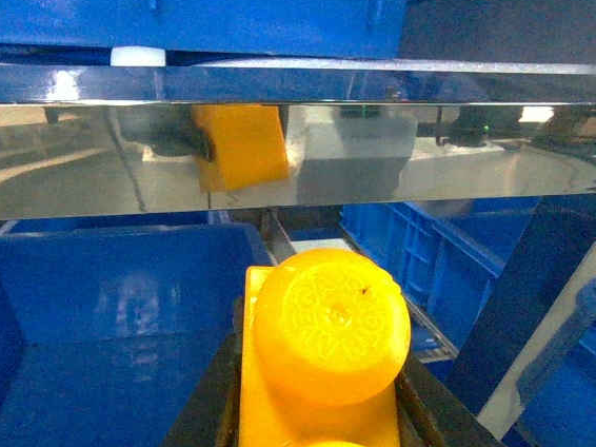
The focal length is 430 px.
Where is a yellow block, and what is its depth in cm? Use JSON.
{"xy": [328, 332], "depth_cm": 7.0}
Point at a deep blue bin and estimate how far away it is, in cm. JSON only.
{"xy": [73, 409], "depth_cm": 51.2}
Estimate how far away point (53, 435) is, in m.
0.480
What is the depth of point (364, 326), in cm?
7.1
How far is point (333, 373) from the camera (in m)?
0.067
